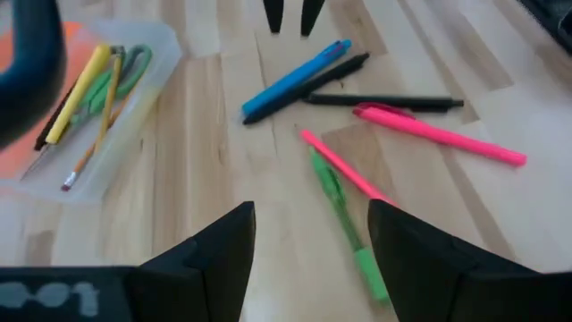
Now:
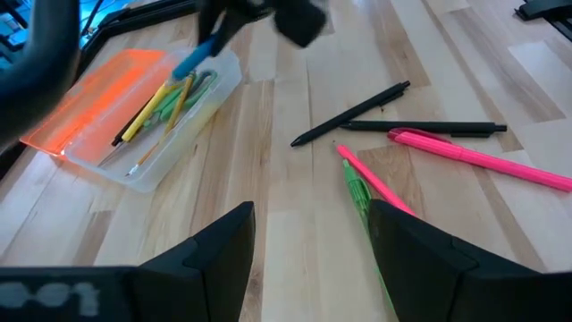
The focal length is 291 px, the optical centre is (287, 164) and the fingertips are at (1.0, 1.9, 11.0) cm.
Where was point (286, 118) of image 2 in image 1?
[239, 99]
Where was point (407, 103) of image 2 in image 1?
[366, 75]
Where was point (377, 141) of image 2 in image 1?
[340, 117]
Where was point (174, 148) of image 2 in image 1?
[118, 147]
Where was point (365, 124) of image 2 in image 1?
[326, 99]
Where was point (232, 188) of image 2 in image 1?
[193, 187]
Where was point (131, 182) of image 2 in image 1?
[71, 198]
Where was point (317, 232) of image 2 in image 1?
[292, 227]
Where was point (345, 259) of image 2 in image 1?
[324, 254]
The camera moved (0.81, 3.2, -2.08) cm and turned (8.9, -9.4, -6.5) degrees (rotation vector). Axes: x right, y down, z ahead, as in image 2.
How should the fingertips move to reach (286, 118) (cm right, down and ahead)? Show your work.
Match in image 1: (239, 99)
Lens distortion: small
With the camera's turn undone = (239, 99) rotated by (-8.9, 9.4, 6.5) degrees = (293, 144)
Disparity in y = 144 − 118 = 26 px
Pixels from centre = 144 − 164 = -20 px
Depth = (focal length × move down − pixels from centre × move ahead) ÷ disparity = (291 × 3.2 − (-20) × (-2.08)) ÷ 26 = (931.2 − 41.6) ÷ 26 = 889.6 ÷ 26 = 34.2 cm
Right of the camera = (x − centre x) × depth ÷ focal length = (286 − 287) × 34.2 ÷ 291 = -0.1 cm
Down from the camera = (y − centre y) × depth ÷ focal length = (118 − 164) × 34.2 ÷ 291 = -5.4 cm
Offset = (right, down, depth) − fingertips = (-0.1, -5.4, 34.2) − (1.0, 1.9, 11.0) = (-1.1, -7.3, 23.2) cm
Between the fingers? no
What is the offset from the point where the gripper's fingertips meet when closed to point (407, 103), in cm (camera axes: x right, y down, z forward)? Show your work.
Match in image 1: (366, 75)
Lens distortion: small
With the camera's turn undone = (366, 75) rotated by (-8.9, 9.4, 6.5) degrees = (424, 131)
Disparity in y = 131 − 103 = 28 px
Pixels from centre = 131 − 164 = -33 px
Depth = (focal length × move down − pixels from centre × move ahead) ÷ disparity = (291 × 3.2 − (-33) × (-2.08)) ÷ 28 = (931.2 − 68.64) ÷ 28 = 862.56 ÷ 28 = 30.8 cm
Right of the camera = (x − centre x) × depth ÷ focal length = (407 − 287) × 30.8 ÷ 291 = 12.7 cm
Down from the camera = (y − centre y) × depth ÷ focal length = (103 − 164) × 30.8 ÷ 291 = -6.5 cm
Offset = (right, down, depth) − fingertips = (12.7, -6.5, 30.8) − (1.0, 1.9, 11.0) = (11.7, -8.4, 19.8) cm
Between the fingers? no
